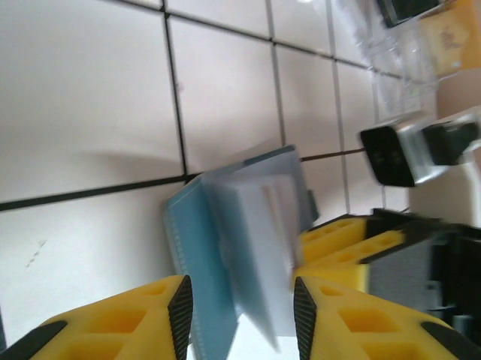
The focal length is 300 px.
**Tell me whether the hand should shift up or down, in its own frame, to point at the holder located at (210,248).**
Down.

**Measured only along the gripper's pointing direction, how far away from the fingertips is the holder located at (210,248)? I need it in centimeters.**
Approx. 6.5 centimeters.

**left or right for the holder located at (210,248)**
Left.

